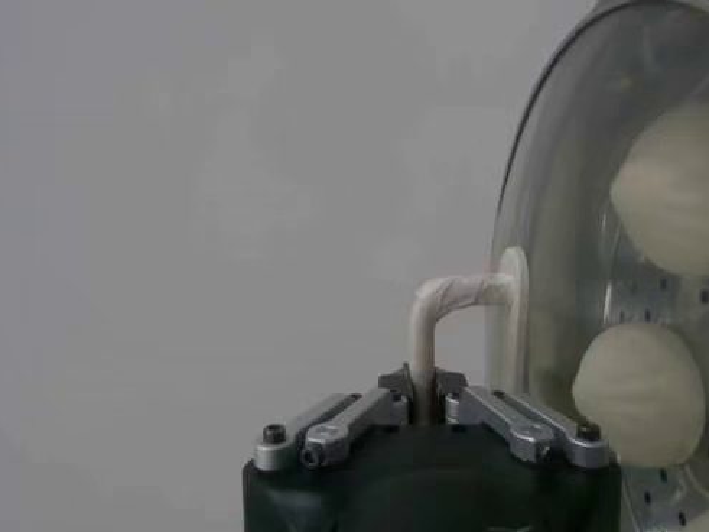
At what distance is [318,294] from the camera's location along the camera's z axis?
519mm

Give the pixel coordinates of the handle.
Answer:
[449,292]

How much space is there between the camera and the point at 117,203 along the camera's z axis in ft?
1.727

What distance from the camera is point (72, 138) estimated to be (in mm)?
533

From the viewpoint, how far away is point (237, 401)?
0.507 m

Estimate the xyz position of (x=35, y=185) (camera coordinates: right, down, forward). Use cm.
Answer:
(-33.5, -8.4, 52.6)

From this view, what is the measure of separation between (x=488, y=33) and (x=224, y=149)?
1.090ft

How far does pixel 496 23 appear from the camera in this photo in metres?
0.551

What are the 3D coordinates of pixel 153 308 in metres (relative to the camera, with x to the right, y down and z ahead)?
(-0.210, 0.045, 0.516)

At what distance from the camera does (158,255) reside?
0.521 m

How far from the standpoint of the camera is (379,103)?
1.777 feet

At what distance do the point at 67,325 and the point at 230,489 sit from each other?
0.782 ft

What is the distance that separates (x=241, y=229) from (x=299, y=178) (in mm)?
83

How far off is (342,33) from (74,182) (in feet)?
1.101

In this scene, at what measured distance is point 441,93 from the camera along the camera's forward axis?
0.542 m
